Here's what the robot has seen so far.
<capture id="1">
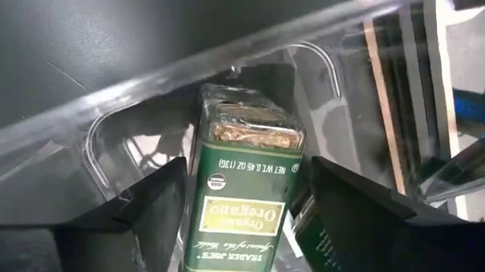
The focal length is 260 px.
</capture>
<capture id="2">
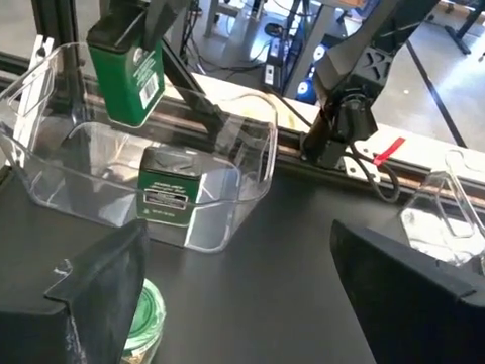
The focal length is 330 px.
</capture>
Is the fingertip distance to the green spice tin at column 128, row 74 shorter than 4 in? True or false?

False

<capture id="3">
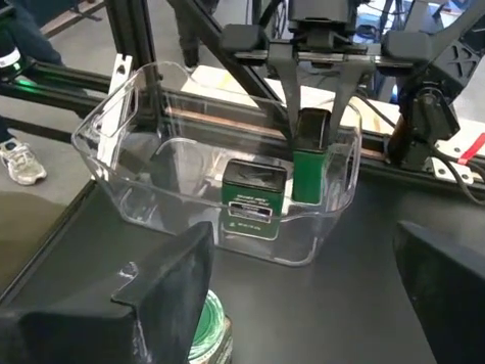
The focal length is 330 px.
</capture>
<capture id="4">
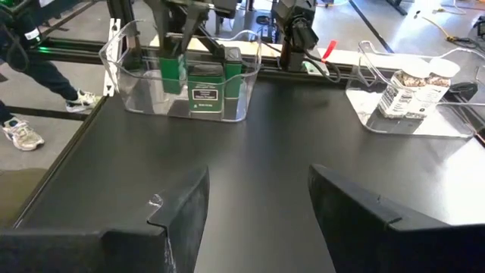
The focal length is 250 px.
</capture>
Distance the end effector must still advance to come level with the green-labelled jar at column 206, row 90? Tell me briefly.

Around 12.5 in forward.

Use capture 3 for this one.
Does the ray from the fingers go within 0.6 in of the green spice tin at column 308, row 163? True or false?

False

